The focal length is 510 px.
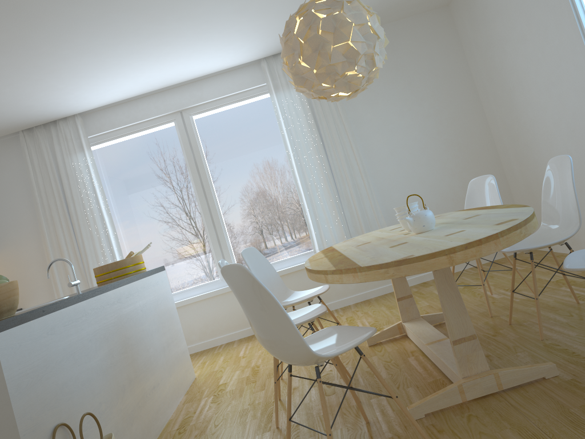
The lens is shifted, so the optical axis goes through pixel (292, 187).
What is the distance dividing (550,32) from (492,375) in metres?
2.74

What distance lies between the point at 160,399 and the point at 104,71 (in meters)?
2.74

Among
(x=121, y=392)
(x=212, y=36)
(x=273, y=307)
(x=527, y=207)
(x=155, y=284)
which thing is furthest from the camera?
(x=212, y=36)

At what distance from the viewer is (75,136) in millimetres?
5283

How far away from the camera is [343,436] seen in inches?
89.3

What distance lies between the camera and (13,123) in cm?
495

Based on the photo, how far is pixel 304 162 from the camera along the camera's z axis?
17.0 feet

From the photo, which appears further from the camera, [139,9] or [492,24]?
[492,24]

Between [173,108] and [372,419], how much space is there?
12.8 feet

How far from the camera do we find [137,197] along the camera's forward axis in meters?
5.37

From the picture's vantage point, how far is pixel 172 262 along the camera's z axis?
17.5 ft

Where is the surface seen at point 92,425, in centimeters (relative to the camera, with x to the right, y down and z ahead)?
(-91, 108, 229)

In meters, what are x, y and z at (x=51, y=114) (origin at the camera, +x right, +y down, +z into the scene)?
(-2.40, -0.73, 5.03)

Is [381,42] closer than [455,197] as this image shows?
Yes

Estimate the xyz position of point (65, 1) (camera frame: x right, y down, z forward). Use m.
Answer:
(-1.41, -1.16, 3.14)

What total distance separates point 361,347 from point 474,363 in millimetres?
1365

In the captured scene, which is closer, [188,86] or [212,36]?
[212,36]

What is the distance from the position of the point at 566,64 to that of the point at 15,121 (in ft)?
16.0

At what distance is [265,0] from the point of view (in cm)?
397

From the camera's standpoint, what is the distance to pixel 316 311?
9.38 feet

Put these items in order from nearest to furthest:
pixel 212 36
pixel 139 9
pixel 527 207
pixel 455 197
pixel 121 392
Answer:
pixel 527 207 → pixel 121 392 → pixel 139 9 → pixel 212 36 → pixel 455 197

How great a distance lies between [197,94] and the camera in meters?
5.34

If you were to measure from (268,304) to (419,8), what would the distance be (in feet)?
14.0
